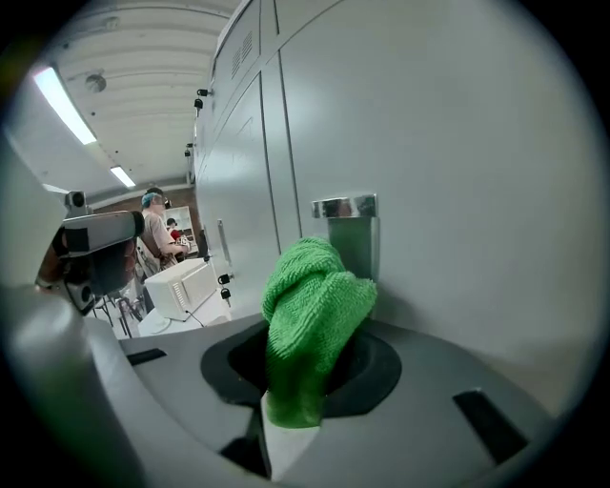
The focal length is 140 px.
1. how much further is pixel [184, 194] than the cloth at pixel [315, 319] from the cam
Estimated 3325 mm.
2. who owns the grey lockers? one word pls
Unknown
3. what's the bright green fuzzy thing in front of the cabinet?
a cloth or towel
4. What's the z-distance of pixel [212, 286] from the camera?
960 mm, roughly.
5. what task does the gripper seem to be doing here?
It looks like it's wiping down the grey locker or cabinet with a cloth.
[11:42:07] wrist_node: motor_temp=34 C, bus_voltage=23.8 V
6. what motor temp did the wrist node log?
The wrist node logged a motor temp of 34 C.
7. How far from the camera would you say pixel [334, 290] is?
About 64 mm from the camera.
